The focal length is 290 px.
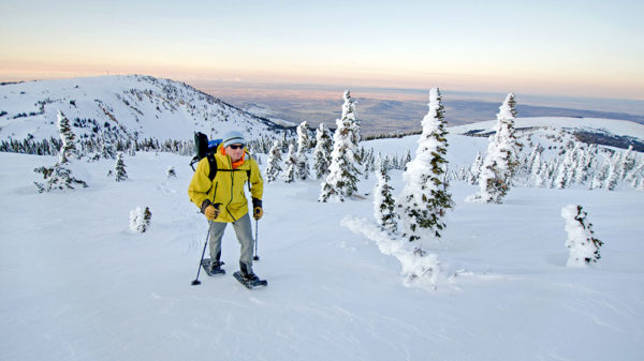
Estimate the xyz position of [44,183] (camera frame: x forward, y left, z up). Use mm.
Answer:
(18469, 17700, -205)

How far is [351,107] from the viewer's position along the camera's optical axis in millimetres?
29500

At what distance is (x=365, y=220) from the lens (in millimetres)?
10734

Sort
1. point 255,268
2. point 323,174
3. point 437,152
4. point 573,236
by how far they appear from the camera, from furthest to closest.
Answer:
point 323,174 > point 437,152 > point 573,236 > point 255,268

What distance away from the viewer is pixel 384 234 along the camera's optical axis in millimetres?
8719

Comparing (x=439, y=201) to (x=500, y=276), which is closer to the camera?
(x=500, y=276)

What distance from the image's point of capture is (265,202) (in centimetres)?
2116

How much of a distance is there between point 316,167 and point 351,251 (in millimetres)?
37653

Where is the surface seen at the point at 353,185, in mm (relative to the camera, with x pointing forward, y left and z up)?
(30984, -3389, -574)

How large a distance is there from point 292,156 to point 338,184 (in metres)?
17.1

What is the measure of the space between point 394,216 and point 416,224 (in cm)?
124

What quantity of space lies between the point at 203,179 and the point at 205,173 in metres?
0.11

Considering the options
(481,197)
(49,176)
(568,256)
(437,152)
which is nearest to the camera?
(568,256)

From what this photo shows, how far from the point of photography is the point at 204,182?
488cm

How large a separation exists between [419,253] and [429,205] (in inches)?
332

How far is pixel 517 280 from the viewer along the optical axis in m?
5.20

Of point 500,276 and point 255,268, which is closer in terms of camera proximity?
point 500,276

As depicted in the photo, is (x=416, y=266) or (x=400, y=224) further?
(x=400, y=224)

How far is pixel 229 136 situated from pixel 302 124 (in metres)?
41.0

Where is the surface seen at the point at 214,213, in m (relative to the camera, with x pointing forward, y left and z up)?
(4.70, 1.75, -0.54)

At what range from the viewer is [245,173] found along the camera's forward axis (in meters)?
5.23

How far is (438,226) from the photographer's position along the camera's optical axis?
45.3 ft

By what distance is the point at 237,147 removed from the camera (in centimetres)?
492
